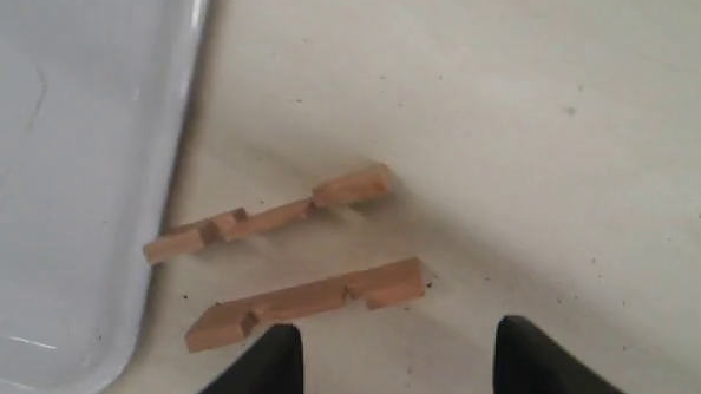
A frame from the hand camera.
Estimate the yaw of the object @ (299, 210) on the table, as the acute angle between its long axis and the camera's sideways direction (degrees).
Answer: 17 degrees
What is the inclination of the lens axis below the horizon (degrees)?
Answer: 82 degrees
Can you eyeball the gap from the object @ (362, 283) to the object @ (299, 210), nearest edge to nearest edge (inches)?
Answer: 0.9 in
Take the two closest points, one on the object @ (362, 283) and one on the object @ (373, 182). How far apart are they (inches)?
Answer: 0.9 in
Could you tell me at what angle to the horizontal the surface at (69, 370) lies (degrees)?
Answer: 28 degrees
